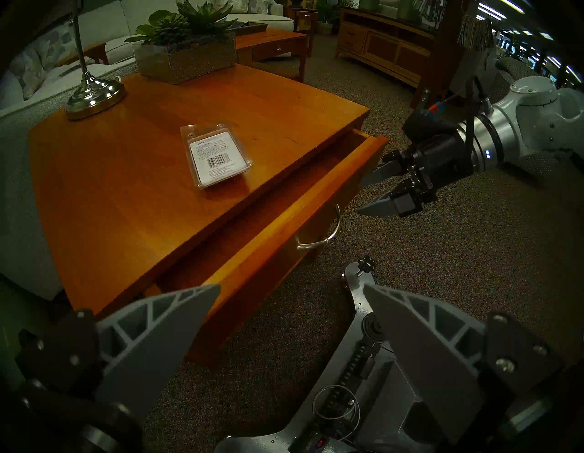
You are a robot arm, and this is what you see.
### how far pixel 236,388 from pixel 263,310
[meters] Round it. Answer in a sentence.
The real-world distance between pixel 236,388 and pixel 263,310 is approximately 0.26 m.

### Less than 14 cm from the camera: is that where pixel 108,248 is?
No

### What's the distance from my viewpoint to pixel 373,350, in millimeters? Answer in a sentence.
Measured from the camera, pixel 373,350 is 597 mm away.

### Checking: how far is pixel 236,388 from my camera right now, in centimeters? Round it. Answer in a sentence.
From where the picture was taken, pixel 236,388 is about 62 cm away.

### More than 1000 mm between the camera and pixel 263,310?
No

